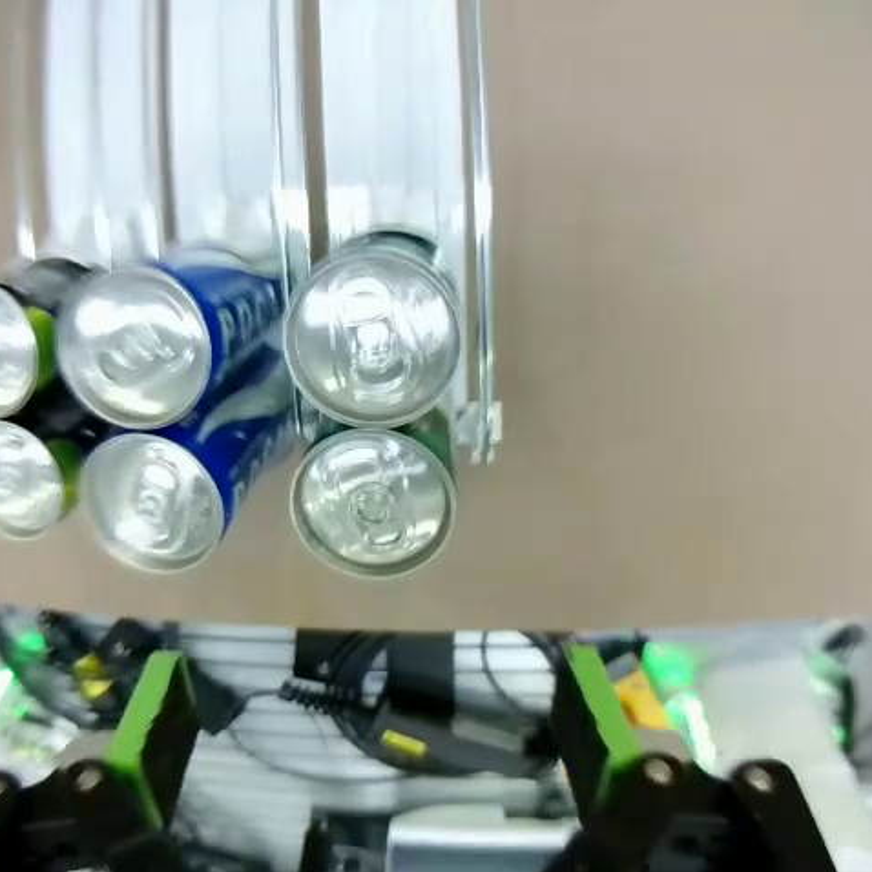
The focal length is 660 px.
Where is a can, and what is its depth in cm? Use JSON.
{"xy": [373, 342], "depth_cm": 17.9}
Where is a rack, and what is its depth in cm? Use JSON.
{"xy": [170, 145], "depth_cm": 28.9}
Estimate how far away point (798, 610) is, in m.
0.366
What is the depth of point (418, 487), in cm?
19.6
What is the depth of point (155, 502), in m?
0.205
